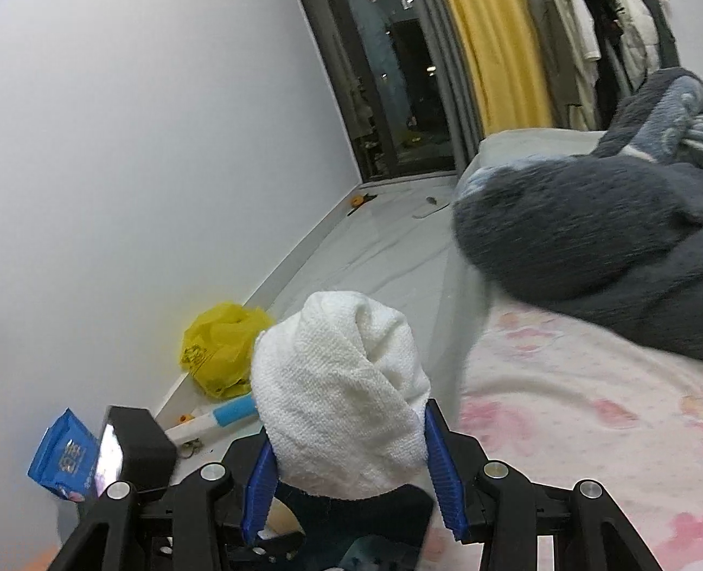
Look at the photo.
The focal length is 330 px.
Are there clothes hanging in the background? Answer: Yes, several garments are hanging at the top right.
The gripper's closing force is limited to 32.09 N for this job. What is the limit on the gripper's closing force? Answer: 32.09 N
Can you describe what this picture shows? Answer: A gripper is holding up a bunched piece of fabric beside a bed in a room with a pale floor, a plain wall and clothes hanging at the back.
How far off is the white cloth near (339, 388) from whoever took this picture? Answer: 3.7 inches.
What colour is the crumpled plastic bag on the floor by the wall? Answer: The crumpled plastic bag is yellow.
